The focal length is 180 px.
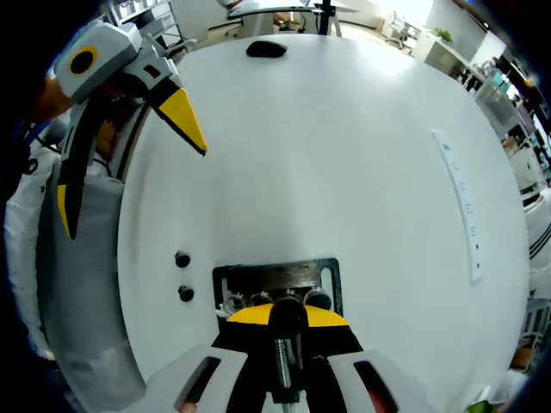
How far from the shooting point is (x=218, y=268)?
0.612 feet

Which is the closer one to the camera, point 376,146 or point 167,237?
point 167,237

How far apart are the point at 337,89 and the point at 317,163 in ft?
0.587

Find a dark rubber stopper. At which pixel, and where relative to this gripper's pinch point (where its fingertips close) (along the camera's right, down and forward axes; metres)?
[287, 310], offset (-0.002, -0.002, -0.013)

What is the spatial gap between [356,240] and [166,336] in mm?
273

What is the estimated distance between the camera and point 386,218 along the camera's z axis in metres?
0.202

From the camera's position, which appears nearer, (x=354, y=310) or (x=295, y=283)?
(x=295, y=283)

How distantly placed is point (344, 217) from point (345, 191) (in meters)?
0.032

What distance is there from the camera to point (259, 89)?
0.257 m

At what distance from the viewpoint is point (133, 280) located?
184mm

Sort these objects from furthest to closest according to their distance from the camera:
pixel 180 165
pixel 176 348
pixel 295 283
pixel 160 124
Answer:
pixel 160 124 → pixel 180 165 → pixel 176 348 → pixel 295 283

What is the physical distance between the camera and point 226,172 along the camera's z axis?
217 mm

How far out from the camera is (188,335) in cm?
17.0

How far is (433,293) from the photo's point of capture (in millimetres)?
177

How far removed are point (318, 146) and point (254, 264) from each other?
0.552ft

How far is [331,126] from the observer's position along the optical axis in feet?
0.768

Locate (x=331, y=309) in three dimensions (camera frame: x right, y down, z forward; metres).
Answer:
(0.051, 0.095, 0.177)

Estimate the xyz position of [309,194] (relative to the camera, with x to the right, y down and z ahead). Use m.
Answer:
(0.029, -0.030, 0.209)
